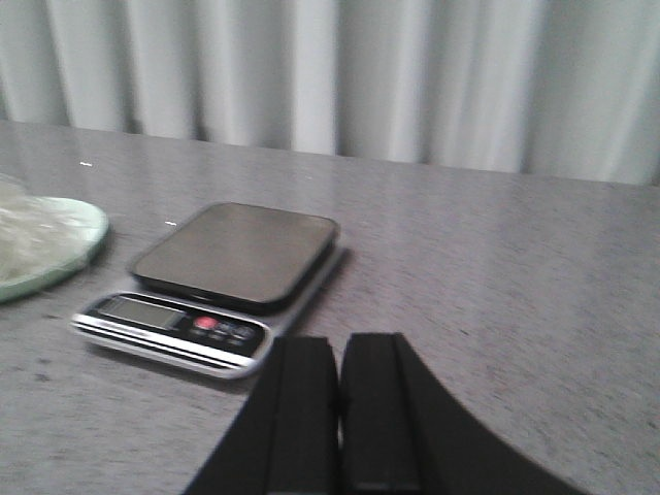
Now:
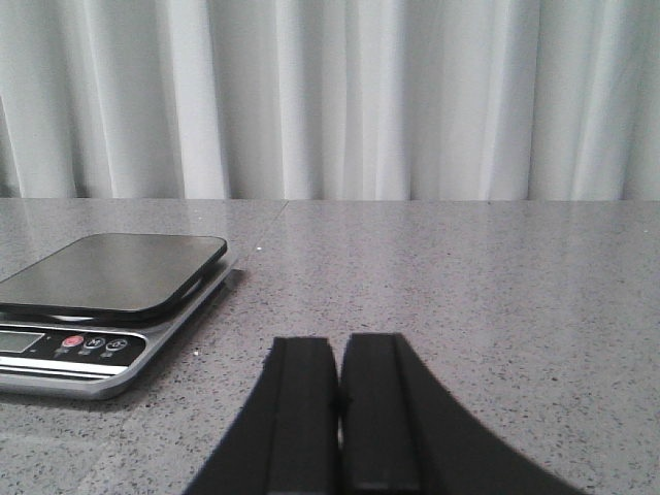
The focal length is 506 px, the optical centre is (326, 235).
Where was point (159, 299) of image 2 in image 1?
[279, 291]
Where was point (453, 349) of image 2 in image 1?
[552, 375]
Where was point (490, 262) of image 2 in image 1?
[604, 269]
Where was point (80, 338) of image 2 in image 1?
[212, 321]
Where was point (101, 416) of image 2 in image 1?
[229, 397]
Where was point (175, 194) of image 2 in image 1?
[286, 144]
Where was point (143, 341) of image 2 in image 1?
[264, 331]
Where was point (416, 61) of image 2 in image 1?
[554, 22]
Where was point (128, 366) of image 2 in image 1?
[252, 358]
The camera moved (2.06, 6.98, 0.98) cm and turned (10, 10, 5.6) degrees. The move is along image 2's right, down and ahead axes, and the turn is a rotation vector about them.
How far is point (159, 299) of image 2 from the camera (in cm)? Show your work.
In image 1: (279, 291)
Lens distortion: small
Without the rotation = (279, 291) rotated by (-10, -10, -5.6) degrees = (195, 396)
Disparity in y = 396 - 299 = 97 px
Pixels from centre = 396 - 235 = 161 px
Depth = (focal length · move down - pixels from centre · move ahead) / disparity = (506 · 6.98 - 161 · 0.98) / 97 = (3531.88 - 157.78) / 97 = 3374.1 / 97 = 34.8 cm
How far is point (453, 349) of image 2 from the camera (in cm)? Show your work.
In image 1: (552, 375)
Lens distortion: small
Without the rotation = (552, 375) rotated by (-10, -10, -5.6) degrees = (479, 444)
Disparity in y = 444 - 349 = 95 px
Pixels from centre = 444 - 235 = 209 px
Depth = (focal length · move down - pixels from centre · move ahead) / disparity = (506 · 6.98 - 209 · 0.98) / 95 = (3531.88 - 204.82) / 95 = 3327.06 / 95 = 35.0 cm
